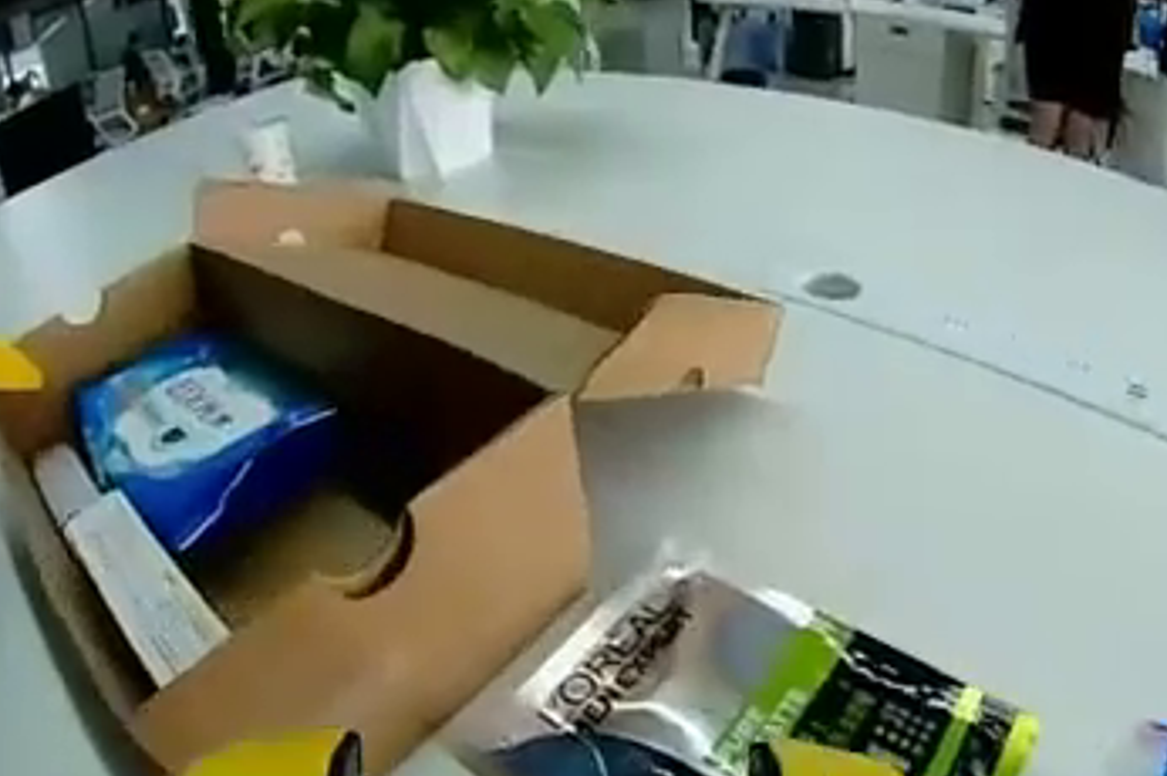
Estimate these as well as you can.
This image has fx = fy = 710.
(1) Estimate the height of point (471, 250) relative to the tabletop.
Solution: 4.0 cm
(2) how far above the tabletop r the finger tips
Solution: 9.3 cm
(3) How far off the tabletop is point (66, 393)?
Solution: 4.8 cm
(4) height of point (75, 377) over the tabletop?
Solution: 5.4 cm
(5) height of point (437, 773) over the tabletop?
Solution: 0.0 cm
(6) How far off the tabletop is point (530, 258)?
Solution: 4.3 cm
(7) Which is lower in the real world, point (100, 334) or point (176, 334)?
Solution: point (176, 334)
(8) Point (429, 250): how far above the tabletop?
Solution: 3.4 cm
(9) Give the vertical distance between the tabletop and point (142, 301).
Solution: 7.4 cm
